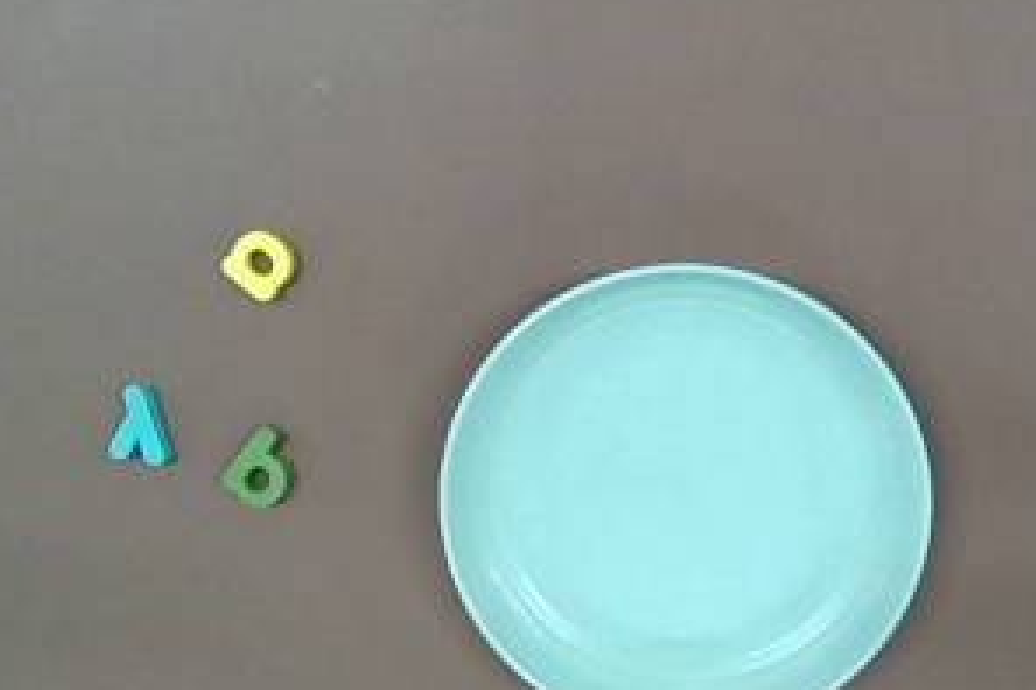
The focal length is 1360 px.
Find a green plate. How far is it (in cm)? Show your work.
Location: (687, 495)
Edge pixels: (439, 500), (932, 500)
Size in pixels = 932 − 439 = 493 px
Actual size ≈ 19.8 cm
Distance from the camera = focal length × actual size / size in pixels = 1360 × 19.8 / 493 = 54.6 cm
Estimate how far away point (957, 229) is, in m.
0.545
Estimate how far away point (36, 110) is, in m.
0.546
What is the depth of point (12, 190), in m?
0.552
